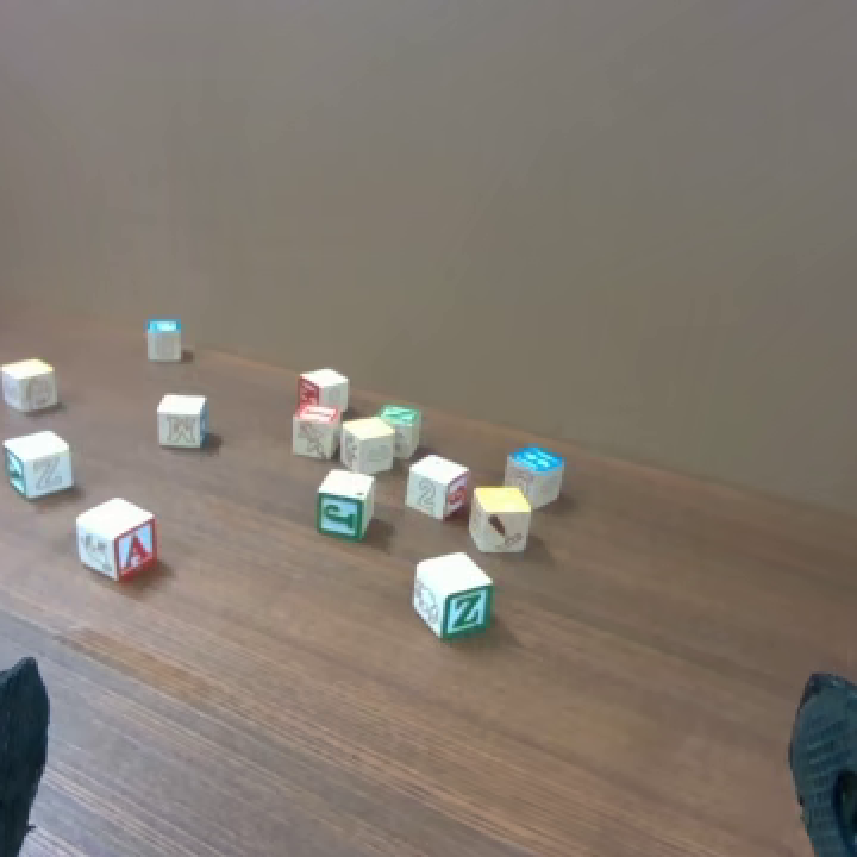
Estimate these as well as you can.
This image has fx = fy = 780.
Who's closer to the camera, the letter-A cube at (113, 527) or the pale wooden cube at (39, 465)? the letter-A cube
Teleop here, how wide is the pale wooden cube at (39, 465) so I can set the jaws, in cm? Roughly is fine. 4 cm
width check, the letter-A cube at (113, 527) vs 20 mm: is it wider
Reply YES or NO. YES
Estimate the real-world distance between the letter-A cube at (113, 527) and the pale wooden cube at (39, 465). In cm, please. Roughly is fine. 10 cm
